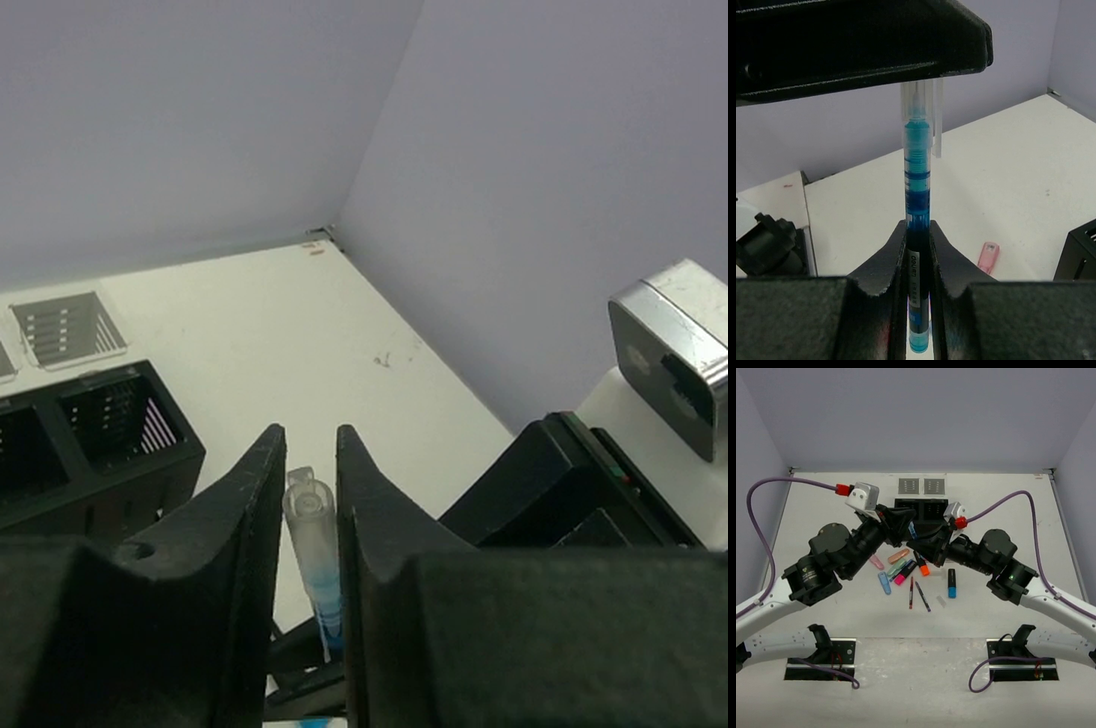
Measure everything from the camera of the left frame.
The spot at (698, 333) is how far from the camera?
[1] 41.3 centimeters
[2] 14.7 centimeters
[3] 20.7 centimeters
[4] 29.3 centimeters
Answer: 2
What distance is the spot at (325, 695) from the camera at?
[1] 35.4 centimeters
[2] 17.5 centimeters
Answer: 2
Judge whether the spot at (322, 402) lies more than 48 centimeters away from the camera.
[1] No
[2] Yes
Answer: 2
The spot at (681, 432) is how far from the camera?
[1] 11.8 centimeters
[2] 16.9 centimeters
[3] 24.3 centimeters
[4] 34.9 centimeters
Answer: 2
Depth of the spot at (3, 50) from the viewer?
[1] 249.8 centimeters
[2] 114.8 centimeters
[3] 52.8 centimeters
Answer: 3
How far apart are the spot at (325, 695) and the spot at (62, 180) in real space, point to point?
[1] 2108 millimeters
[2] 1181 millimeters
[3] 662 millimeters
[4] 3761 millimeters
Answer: 3
